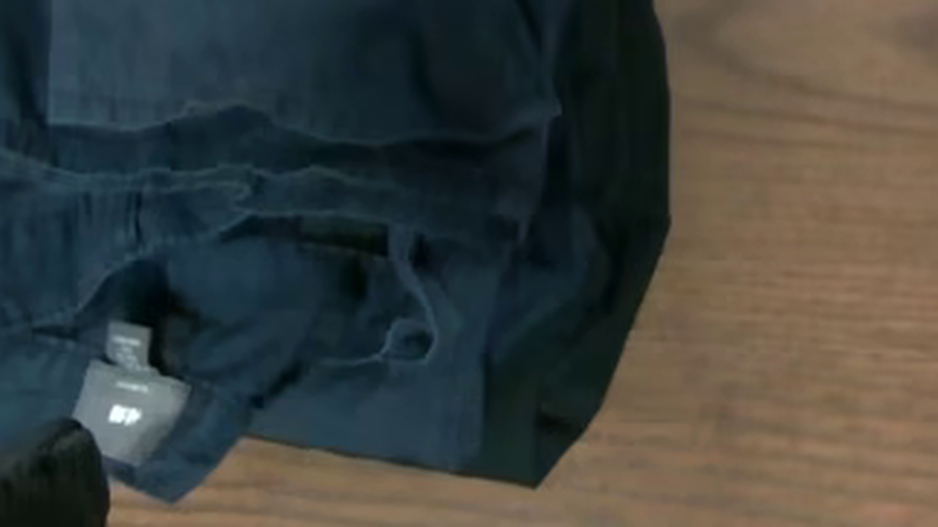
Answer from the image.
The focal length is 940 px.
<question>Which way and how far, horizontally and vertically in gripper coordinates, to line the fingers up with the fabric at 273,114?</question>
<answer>Left: 0.093 metres; down: 0.062 metres</answer>
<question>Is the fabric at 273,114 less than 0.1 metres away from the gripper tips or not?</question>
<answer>No</answer>
